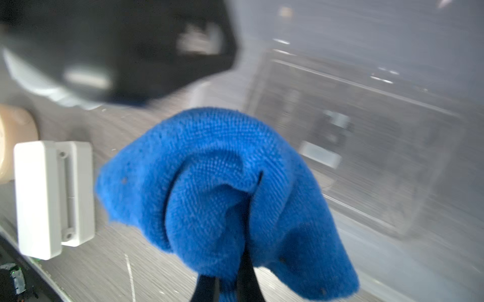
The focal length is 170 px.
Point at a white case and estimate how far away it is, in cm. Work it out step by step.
Pixel: (53, 196)
Opposite edges: (52, 141), (57, 255)
Size in the image = √((57 - 52)² + (255 - 141)²) = 114 px
Physical size ≈ 13.6 cm
Distance = focal length · physical size / size in the image = 170 · 13.6 / 114 = 20.3 cm
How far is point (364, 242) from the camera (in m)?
0.17
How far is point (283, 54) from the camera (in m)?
0.19
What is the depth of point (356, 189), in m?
0.17
